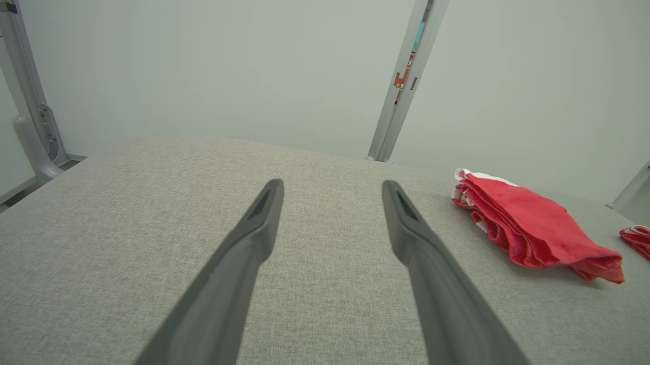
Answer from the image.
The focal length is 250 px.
please estimate depth for pixel (562,320)
Measure in inches.
Answer:
9.2 inches
In the actual world, pixel (265,161) is how far from pixel (254,214) (inches)?
Answer:
12.1 inches
Say which is nearer to the lens: pixel (102,287) or pixel (265,161).
Answer:
Pixel (102,287)
Which one is less deep in the scene, pixel (214,201) or pixel (168,18)?
Answer:
Pixel (214,201)
Work out which of pixel (254,214) and pixel (559,228) is closer to the camera.
Answer:
Pixel (254,214)
